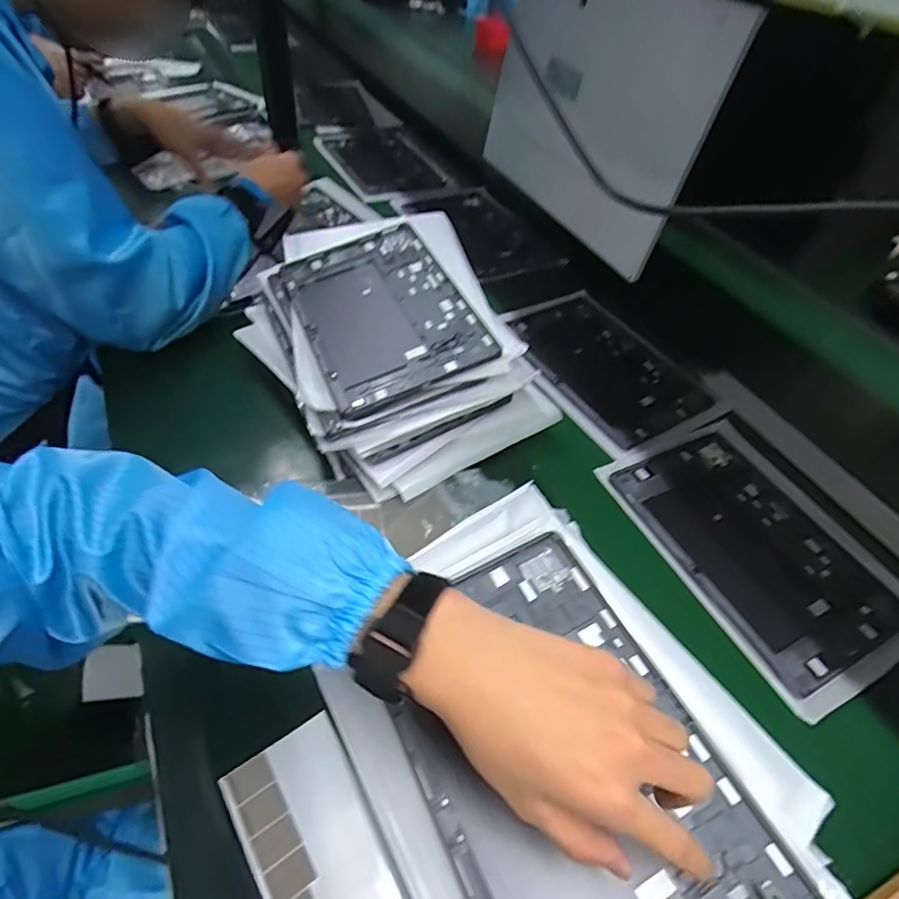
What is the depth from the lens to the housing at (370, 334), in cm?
57.1
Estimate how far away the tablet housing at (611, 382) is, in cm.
70.6
